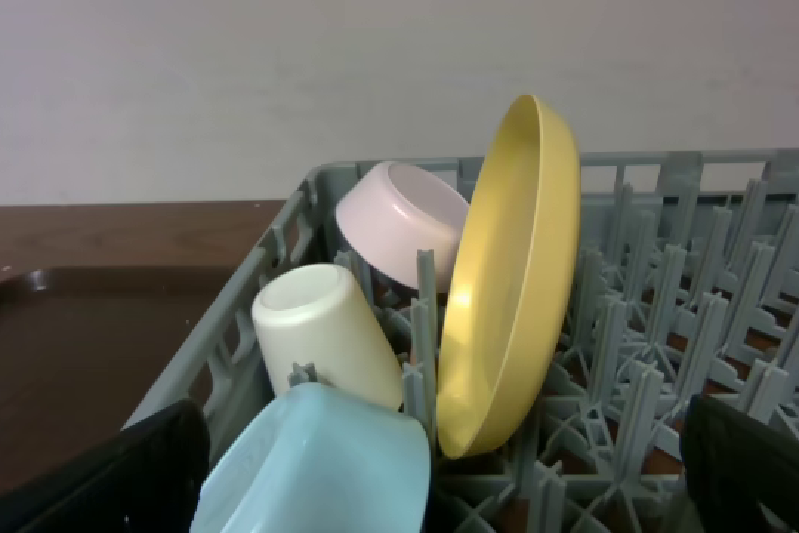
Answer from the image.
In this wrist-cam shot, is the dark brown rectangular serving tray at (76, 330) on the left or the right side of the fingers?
left

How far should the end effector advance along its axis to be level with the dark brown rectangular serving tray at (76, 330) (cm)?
26.9 centimeters

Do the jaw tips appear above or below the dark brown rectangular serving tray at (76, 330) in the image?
below

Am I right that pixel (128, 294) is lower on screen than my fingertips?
no

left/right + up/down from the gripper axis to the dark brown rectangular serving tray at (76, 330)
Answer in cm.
30.6 centimeters to the left, 14.8 centimeters down

